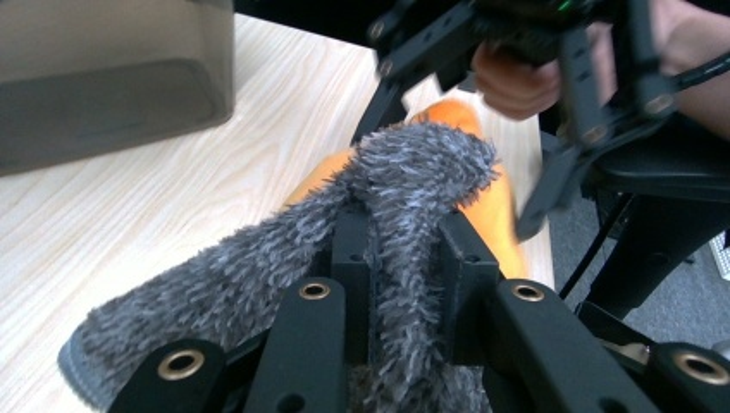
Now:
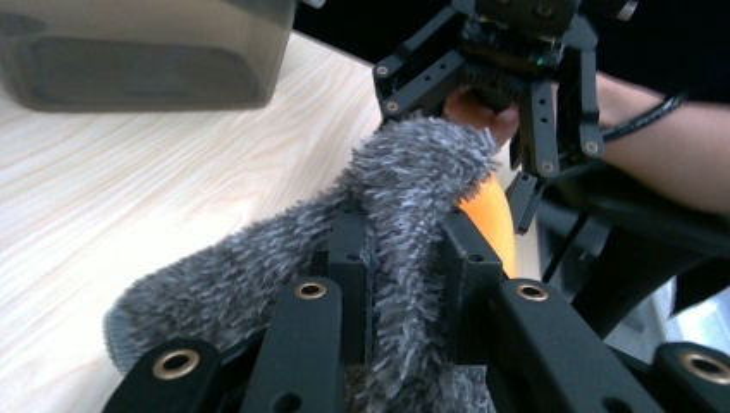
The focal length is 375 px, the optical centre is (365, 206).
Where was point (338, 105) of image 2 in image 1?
[311, 100]
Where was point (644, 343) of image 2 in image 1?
[700, 276]
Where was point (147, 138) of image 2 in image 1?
[99, 188]
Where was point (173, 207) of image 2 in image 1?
[130, 266]
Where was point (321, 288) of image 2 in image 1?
on the gripper
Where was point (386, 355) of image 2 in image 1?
moved
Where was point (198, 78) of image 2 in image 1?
[142, 109]
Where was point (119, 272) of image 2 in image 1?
hidden
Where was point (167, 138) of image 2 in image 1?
[122, 183]
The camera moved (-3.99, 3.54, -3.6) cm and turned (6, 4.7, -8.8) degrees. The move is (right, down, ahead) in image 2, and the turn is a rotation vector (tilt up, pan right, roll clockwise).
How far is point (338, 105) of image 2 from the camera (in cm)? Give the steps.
Same point in image 1: (311, 100)
Lens distortion: small
Corrected for the turn = (311, 100) rotated by (-6, -4.7, 8.8) degrees = (295, 131)
Disparity in x = 295 - 338 = -43 px
Pixels from centre = 295 - 365 = -70 px
Depth = (focal length * move right - pixels from centre * move ahead) / disparity = (375 * (-3.99) - (-70) * (-3.6)) / (-43) = (-1496.25 - 252) / (-43) = -1748.25 / (-43) = 40.7 cm
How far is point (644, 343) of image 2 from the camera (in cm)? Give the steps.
Same point in image 1: (700, 276)
Lens distortion: small
Corrected for the turn = (700, 276) rotated by (-6, -4.7, 8.8) degrees = (641, 358)
Disparity in y = 358 - 343 = 15 px
Pixels from centre = 358 - 206 = 152 px
Depth = (focal length * move down - pixels from centre * move ahead) / disparity = (375 * 3.54 - 152 * (-3.6)) / 15 = (1327.5 - (-547.2)) / 15 = 1874.7 / 15 = 125.0 cm
